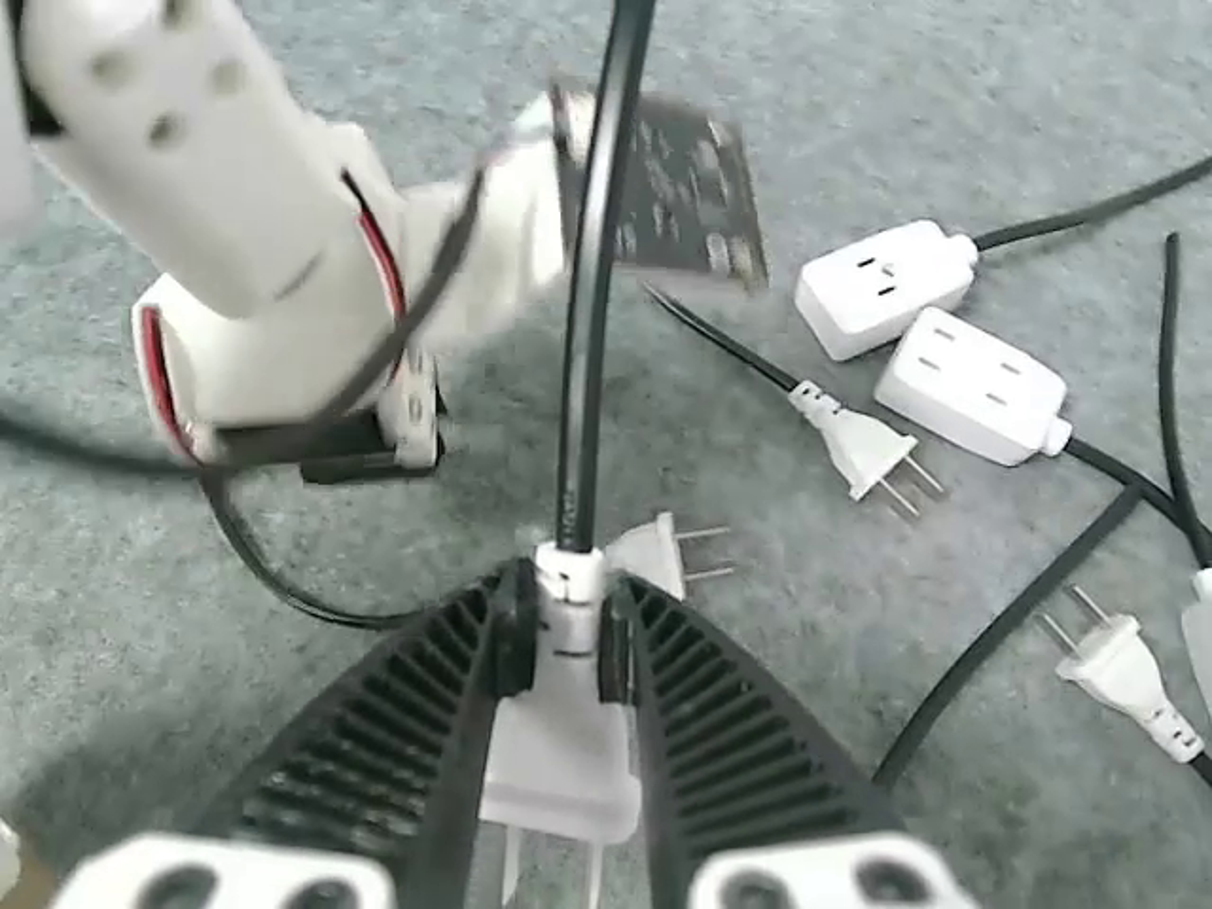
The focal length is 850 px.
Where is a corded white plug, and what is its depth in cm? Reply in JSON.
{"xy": [646, 550], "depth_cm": 24.1}
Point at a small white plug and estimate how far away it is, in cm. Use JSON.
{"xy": [1112, 663], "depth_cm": 23.3}
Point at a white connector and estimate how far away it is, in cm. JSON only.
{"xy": [864, 292], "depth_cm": 27.2}
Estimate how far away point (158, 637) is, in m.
0.243
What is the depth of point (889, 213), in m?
0.306
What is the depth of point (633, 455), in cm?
26.8
